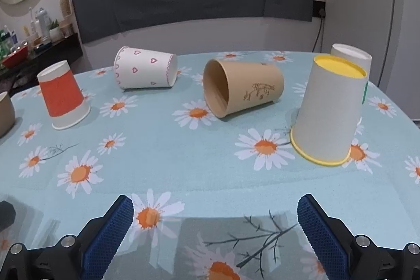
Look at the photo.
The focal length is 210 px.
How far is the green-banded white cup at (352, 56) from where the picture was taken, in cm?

18.5 cm, roughly.

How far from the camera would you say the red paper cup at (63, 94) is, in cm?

24.6 cm or so.

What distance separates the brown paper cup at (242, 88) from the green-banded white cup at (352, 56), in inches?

The distance is about 5.4 in.

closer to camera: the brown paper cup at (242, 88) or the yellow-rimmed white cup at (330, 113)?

I'd say the yellow-rimmed white cup.

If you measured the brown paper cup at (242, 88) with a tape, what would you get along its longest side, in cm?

Estimated 10.3 cm.

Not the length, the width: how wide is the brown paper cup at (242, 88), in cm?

The brown paper cup at (242, 88): about 5.8 cm.

